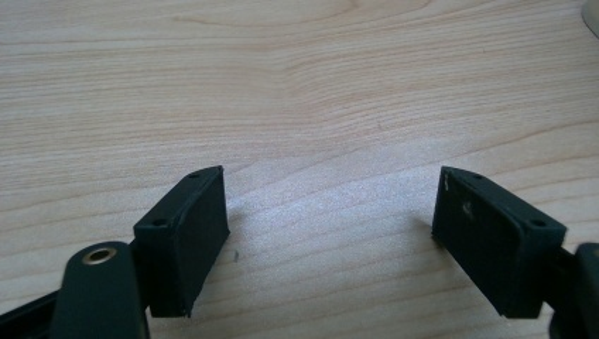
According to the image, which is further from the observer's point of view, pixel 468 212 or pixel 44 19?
pixel 44 19

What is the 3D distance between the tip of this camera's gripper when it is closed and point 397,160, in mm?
33

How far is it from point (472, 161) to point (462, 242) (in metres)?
0.05

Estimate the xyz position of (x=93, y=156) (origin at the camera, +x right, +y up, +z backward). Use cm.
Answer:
(-8.3, 0.6, -12.3)

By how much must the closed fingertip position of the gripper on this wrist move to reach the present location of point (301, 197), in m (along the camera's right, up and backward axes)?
(-0.009, -0.003, -0.001)

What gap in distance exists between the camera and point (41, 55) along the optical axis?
0.489ft

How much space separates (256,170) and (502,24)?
0.15m

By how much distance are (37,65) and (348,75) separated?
148 mm

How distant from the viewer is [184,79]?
14.2 cm

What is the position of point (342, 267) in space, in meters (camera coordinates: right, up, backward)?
(0.014, -0.033, -0.103)

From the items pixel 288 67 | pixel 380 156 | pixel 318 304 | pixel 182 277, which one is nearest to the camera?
pixel 182 277

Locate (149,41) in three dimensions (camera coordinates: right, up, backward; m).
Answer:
(-0.076, 0.065, -0.154)

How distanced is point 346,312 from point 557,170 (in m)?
0.10

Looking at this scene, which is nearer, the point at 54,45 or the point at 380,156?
the point at 380,156

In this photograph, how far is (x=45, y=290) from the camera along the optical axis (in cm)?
9.9

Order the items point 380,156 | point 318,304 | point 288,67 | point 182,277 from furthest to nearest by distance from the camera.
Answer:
point 288,67 → point 380,156 → point 318,304 → point 182,277

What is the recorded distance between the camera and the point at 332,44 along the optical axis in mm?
153

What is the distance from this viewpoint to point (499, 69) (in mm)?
147

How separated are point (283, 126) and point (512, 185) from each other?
3.67 inches

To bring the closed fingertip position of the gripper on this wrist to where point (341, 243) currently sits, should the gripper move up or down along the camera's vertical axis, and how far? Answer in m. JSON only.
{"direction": "down", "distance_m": 0.018}

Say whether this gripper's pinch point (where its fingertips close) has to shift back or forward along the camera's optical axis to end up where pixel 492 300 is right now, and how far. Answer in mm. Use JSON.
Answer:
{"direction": "back", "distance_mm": 42}

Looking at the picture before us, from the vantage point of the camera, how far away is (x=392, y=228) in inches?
4.31

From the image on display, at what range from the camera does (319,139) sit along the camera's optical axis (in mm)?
127

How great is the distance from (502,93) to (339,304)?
0.392ft

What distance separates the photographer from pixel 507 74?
14.5 cm

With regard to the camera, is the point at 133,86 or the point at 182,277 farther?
the point at 133,86

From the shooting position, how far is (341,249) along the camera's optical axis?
0.11m
